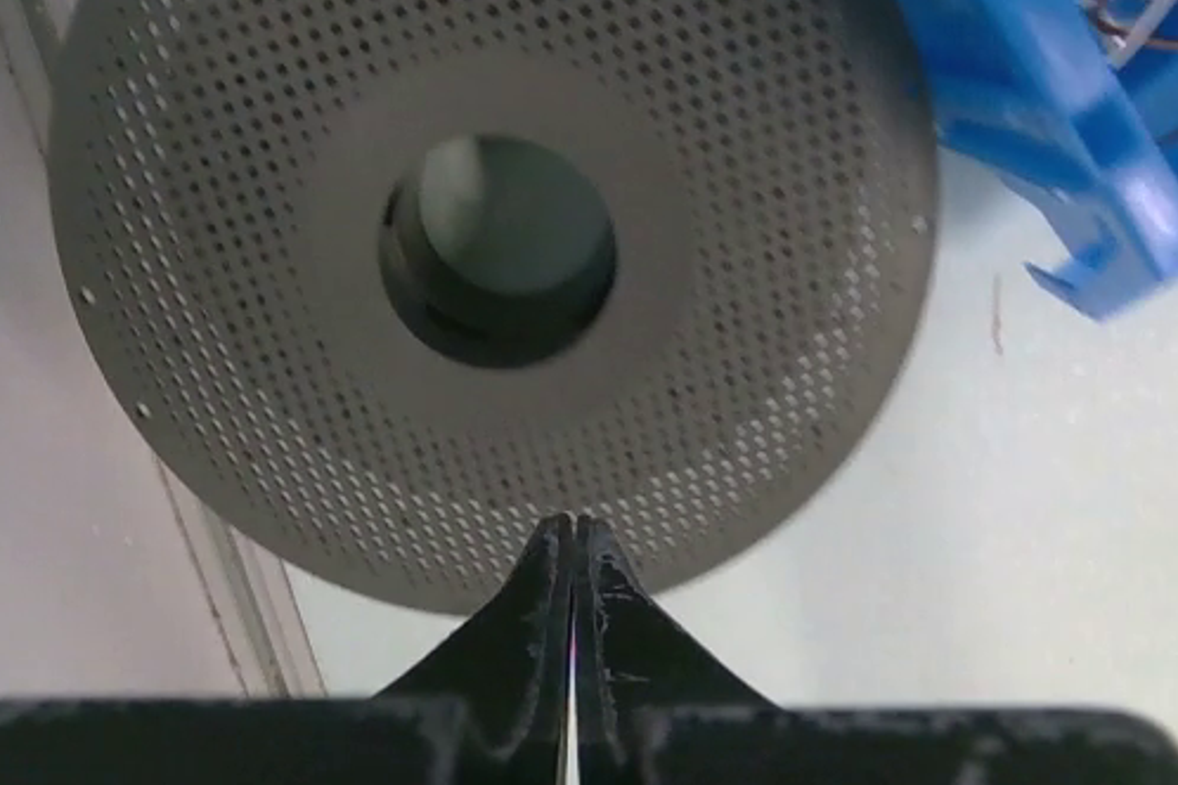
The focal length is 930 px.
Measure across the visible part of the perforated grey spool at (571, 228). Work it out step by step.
Real size ≈ 19.5 cm
Opposite edges: (57, 228), (930, 228)
Apparent size = 930 − 57 = 873 px
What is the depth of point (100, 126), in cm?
19.4
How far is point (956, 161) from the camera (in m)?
0.26
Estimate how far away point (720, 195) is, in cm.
20.3
